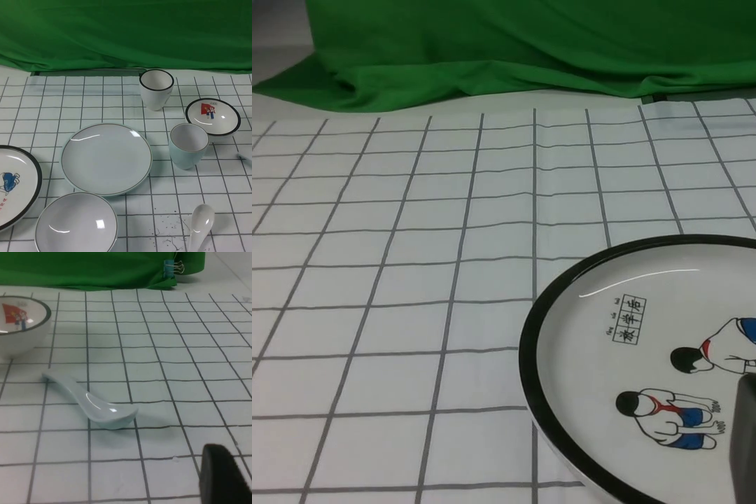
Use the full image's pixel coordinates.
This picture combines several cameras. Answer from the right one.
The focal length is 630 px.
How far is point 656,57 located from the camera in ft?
1.958

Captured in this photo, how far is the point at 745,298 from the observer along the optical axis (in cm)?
33.0

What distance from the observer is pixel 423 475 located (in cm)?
26.5

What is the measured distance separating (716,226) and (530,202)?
0.414 feet

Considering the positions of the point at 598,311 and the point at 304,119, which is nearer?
the point at 598,311

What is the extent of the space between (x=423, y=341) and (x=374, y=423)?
0.055 meters

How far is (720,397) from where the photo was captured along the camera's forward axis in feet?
0.916

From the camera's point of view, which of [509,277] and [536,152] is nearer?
[509,277]

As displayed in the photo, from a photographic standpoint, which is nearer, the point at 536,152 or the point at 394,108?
the point at 536,152

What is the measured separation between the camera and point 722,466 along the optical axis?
250 millimetres

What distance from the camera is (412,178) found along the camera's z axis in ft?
1.576

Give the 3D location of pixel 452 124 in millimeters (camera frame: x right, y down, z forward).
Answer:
(-45, -112, 559)

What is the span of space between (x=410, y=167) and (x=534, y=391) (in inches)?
10.76

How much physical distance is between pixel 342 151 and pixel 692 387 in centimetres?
35.5

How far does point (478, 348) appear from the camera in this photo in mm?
324

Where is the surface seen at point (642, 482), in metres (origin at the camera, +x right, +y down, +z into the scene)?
(0.055, 0.091, 0.247)

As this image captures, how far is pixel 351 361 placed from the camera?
0.325 m
